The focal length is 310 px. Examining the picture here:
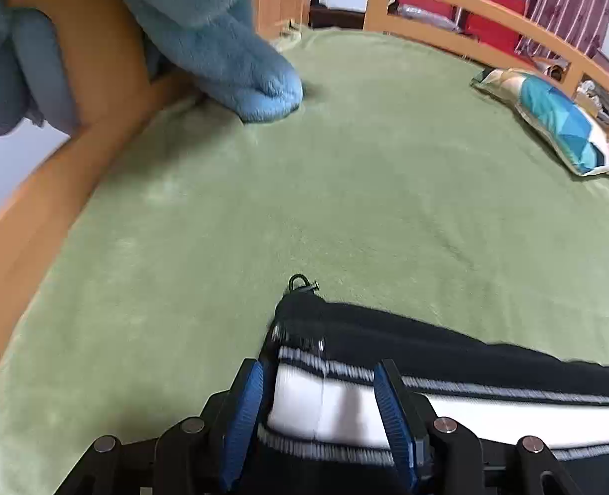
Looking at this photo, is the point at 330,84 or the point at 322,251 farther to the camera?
the point at 330,84

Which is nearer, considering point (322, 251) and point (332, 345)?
point (332, 345)

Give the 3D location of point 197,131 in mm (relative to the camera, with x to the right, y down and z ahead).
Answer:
(-121, -136, 320)

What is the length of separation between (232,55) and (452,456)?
0.396 metres

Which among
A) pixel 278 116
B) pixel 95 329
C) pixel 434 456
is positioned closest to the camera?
pixel 434 456

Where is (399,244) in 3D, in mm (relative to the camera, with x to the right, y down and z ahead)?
(75, -4, 235)

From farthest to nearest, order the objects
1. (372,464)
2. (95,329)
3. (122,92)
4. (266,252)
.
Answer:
(122,92) → (266,252) → (95,329) → (372,464)

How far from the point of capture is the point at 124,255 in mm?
207

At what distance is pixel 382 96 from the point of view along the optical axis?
1.455 feet

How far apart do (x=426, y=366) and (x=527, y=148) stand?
0.492 metres

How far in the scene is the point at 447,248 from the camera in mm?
237

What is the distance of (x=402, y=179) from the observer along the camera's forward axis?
0.294m

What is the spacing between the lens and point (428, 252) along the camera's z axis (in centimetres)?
23.2

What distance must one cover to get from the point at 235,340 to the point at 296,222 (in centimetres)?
10.6

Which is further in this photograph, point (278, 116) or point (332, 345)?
point (278, 116)

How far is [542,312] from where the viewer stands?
20.1 cm

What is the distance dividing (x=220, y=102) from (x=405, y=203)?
10.17 inches

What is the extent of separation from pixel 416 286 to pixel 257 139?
0.226m

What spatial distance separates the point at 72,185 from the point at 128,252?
0.117 metres

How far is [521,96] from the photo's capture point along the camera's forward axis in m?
0.465

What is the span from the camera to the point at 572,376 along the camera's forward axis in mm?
129

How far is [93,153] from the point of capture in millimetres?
254

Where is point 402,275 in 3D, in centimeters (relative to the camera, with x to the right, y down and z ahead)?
(7.1, 2.0, 21.6)
